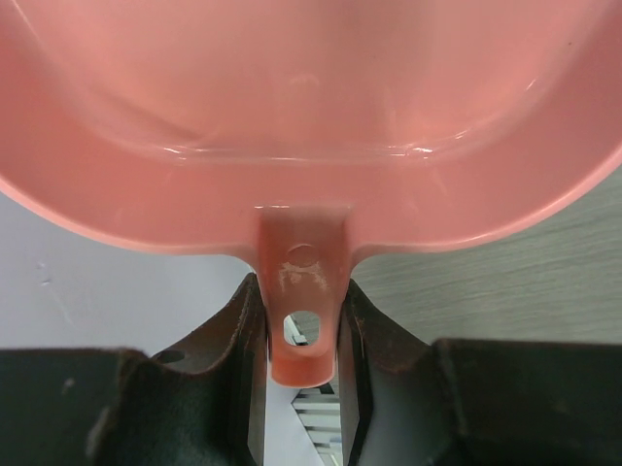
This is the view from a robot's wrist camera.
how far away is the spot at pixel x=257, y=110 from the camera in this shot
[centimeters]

approximately 9.9cm

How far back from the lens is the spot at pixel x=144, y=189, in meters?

approximately 0.099m

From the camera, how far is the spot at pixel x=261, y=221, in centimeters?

approximately 10.0cm

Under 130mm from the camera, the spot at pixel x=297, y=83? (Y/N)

Y

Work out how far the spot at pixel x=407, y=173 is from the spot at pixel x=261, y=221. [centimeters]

approximately 4.2cm

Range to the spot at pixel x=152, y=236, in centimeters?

approximately 9.5cm

